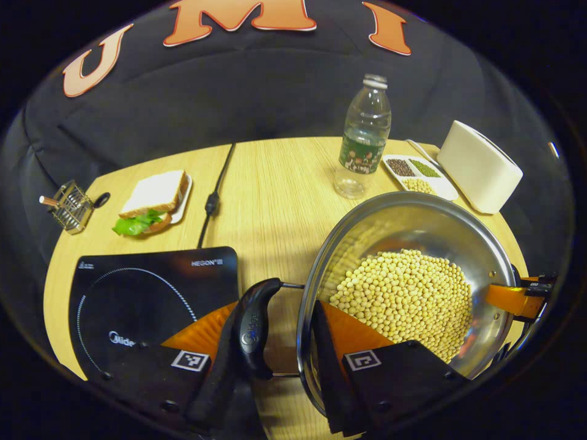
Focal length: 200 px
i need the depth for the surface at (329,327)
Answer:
10.0 centimeters
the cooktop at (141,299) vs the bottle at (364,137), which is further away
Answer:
The bottle
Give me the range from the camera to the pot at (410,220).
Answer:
19.5 centimeters
